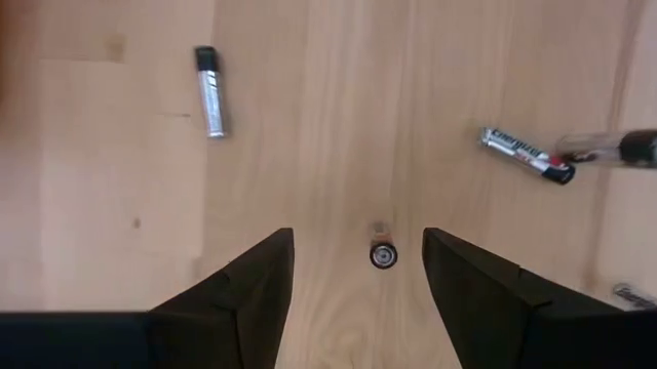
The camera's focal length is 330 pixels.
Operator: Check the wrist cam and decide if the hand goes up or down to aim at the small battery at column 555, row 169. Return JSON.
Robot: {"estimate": "up"}
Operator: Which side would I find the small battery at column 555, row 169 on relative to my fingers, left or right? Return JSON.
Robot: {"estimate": "right"}
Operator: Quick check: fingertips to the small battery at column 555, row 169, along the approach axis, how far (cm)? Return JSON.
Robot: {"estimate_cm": 4.0}
